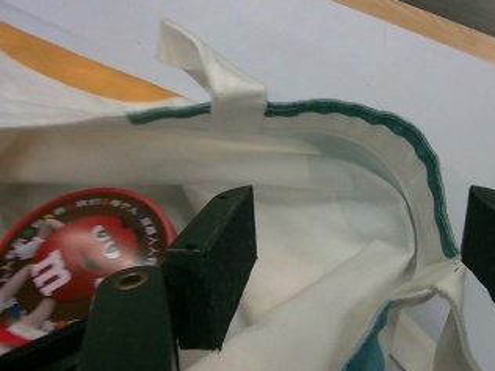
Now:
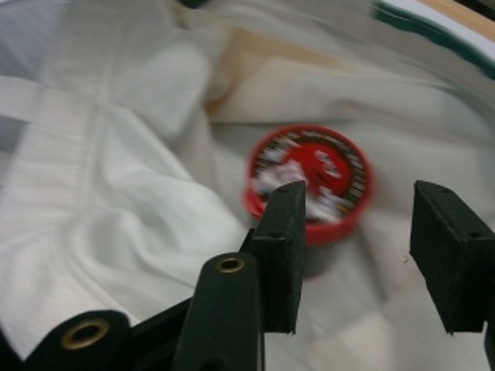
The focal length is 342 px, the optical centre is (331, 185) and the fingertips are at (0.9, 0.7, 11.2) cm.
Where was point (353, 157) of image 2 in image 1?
[145, 222]
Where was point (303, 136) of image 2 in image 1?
[74, 209]
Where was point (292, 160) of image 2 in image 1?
[52, 251]
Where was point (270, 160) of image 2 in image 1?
[20, 258]
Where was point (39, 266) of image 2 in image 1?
out of view
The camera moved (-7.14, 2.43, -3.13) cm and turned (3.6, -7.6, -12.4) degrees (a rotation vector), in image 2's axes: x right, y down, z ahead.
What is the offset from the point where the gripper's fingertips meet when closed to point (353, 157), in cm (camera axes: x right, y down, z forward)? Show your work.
In image 1: (145, 222)
Lens distortion: small
Corrected for the turn = (145, 222) rotated by (-3.6, 7.6, 12.4) degrees = (194, 207)
Parallax in x = 194 − 353 = -159 px
Pixels from centre = 194 − 331 = -137 px
Depth = (focal length × move right − pixels from centre × move ahead) / parallax = (342 × (-7.14) − (-137) × (-3.13)) / (-159) = (-2441.88 − 428.81) / (-159) = -2870.69 / (-159) = 18.1 cm
Right of the camera = (x − centre x) × depth / focal length = (353 − 331) × 18.1 / 342 = 1.2 cm
Down from the camera = (y − centre y) × depth / focal length = (157 − 185) × 18.1 / 342 = -1.5 cm
Offset = (right, down, depth) − fingertips = (1.2, -1.5, 18.1) − (0.9, 0.7, 11.2) = (0.3, -2.2, 6.9) cm
Is that point where the fingertips would close? no
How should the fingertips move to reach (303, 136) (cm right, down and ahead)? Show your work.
In image 1: (74, 209)
Lens distortion: small
Corrected for the turn = (74, 209) rotated by (-3.6, 7.6, 12.4) degrees = (137, 181)
Parallax in x = 137 − 303 = -166 px
Pixels from centre = 137 − 331 = -194 px
Depth = (focal length × move right − pixels from centre × move ahead) / parallax = (342 × (-7.14) − (-194) × (-3.13)) / (-166) = (-2441.88 − 607.22) / (-166) = -3049.1 / (-166) = 18.4 cm
Right of the camera = (x − centre x) × depth / focal length = (303 − 331) × 18.4 / 342 = -1.5 cm
Down from the camera = (y − centre y) × depth / focal length = (136 − 185) × 18.4 / 342 = -2.6 cm
Offset = (right, down, depth) − fingertips = (-1.5, -2.6, 18.4) − (0.9, 0.7, 11.2) = (-2.4, -3.3, 7.2) cm
Is that point where the fingertips would close? no
